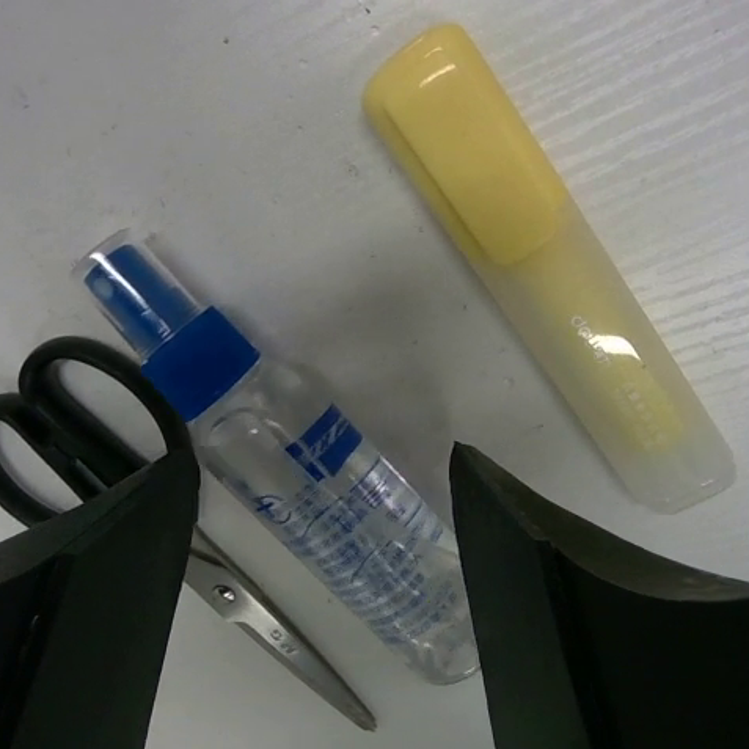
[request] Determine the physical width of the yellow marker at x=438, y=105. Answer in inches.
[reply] The yellow marker at x=438, y=105: about 0.9 inches.
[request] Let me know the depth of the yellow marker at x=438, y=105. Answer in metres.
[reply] It's about 0.113 metres away.
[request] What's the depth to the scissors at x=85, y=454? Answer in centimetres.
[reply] Somewhere near 16.7 centimetres.
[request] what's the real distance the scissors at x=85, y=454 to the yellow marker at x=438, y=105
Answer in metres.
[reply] Around 0.125 metres.
